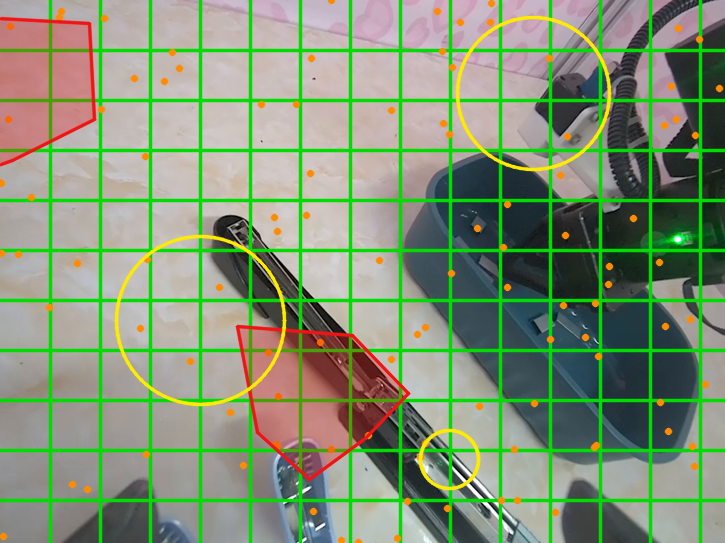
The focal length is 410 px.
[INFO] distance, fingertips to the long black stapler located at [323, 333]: 165 mm
